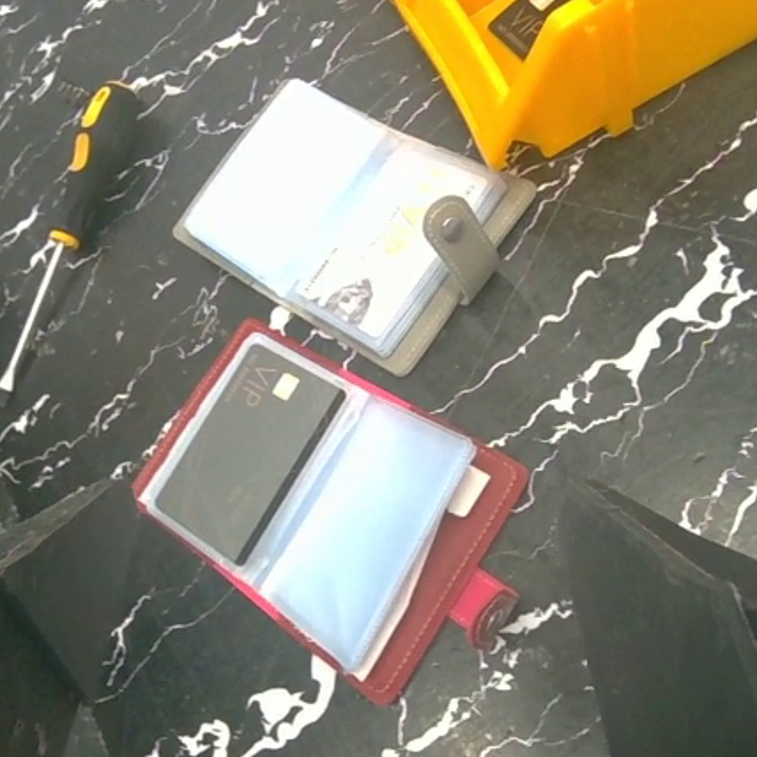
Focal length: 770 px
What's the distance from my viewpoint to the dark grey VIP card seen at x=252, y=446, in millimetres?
332 millimetres.
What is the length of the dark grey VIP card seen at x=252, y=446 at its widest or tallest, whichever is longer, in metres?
That's around 0.084 metres.
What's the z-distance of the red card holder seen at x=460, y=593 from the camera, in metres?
It's about 0.285 metres away.
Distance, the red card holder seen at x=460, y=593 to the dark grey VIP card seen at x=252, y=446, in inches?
roughly 4.3 inches
